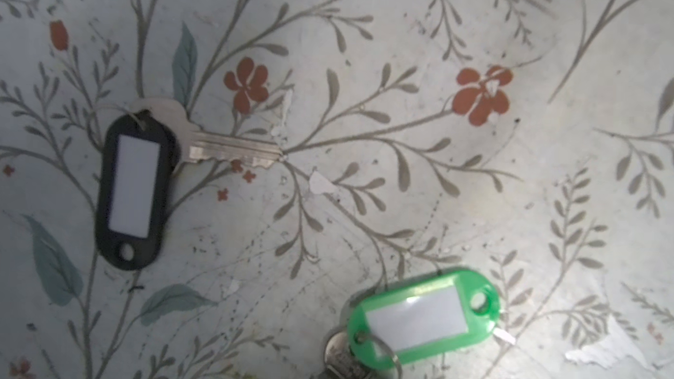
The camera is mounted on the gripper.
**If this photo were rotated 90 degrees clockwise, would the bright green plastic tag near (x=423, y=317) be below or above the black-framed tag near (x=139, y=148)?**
below

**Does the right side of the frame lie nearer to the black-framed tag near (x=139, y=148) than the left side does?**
no

